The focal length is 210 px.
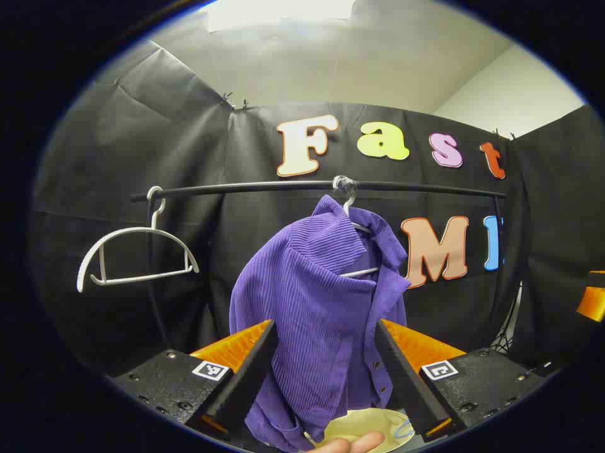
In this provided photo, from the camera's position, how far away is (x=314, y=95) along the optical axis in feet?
6.017

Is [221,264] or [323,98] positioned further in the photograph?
[323,98]

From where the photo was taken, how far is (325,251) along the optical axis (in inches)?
8.51

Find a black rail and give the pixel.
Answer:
(428, 188)

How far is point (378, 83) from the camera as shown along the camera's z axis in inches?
59.10

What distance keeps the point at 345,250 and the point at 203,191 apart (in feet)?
0.844

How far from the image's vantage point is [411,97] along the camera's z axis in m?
1.602

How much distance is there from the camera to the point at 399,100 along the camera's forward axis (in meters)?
1.707

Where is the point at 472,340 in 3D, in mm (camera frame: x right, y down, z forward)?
(721, 577, 492)

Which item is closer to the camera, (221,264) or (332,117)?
(221,264)

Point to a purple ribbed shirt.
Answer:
(309, 296)

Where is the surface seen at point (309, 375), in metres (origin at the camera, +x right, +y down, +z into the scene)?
(0.000, 0.186, 0.163)

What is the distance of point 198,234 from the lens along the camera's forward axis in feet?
1.980

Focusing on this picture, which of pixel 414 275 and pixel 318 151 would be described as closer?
pixel 414 275

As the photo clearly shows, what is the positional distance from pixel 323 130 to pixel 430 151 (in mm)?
492

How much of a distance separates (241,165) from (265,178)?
138 millimetres

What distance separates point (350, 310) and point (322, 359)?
7.4 cm

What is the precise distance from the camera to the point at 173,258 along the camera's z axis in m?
0.495

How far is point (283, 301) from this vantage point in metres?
0.195

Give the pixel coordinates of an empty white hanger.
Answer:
(132, 257)
